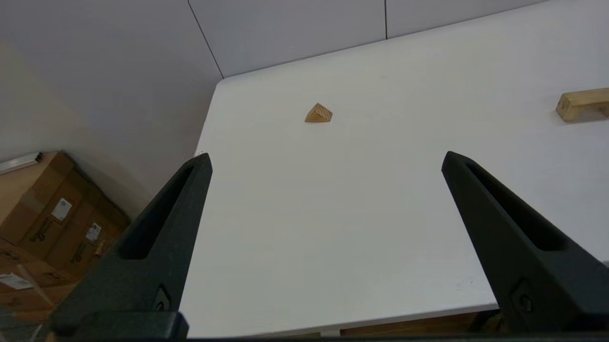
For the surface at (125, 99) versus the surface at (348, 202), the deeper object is the surface at (125, 99).
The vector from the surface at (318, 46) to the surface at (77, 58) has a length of 0.556 meters.
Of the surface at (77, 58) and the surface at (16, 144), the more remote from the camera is the surface at (16, 144).
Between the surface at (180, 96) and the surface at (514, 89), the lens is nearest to the surface at (514, 89).
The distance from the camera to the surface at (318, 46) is 0.714 meters.
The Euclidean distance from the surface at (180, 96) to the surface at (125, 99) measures 0.141 meters.
